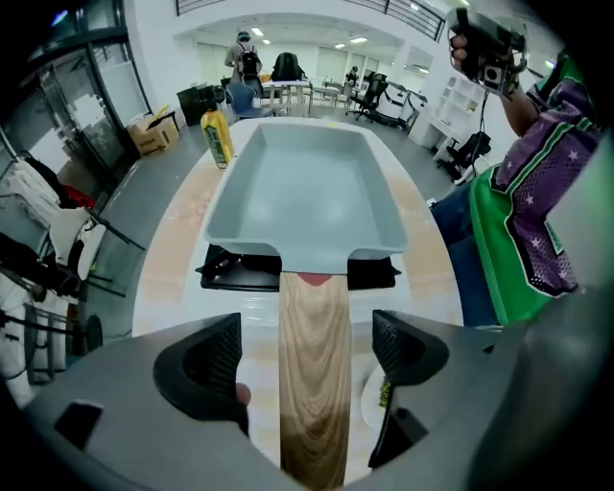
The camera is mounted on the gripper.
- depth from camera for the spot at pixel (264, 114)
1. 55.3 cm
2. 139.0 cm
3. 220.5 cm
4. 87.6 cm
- 2
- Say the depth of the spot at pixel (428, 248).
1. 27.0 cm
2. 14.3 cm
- 1
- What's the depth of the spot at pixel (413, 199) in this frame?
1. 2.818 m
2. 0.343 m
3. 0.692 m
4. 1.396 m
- 2
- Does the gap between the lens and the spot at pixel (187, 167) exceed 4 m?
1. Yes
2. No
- 2
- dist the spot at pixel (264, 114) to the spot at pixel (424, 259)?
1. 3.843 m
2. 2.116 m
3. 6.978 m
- 2
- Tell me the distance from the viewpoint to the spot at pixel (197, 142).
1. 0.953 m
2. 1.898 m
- 2
